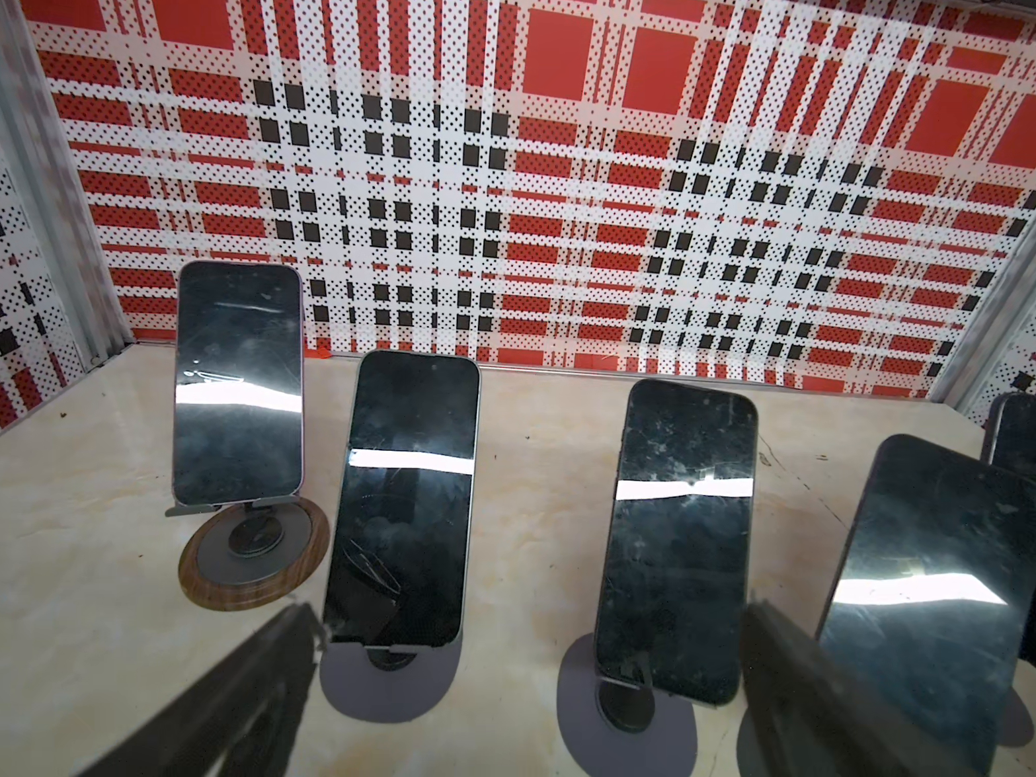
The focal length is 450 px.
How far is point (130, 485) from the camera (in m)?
0.36
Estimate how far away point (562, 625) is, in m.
0.30
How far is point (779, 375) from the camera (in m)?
0.70
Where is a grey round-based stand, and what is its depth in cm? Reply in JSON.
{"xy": [656, 750], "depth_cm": 24.9}
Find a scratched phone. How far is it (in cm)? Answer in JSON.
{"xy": [400, 547], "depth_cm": 23.4}
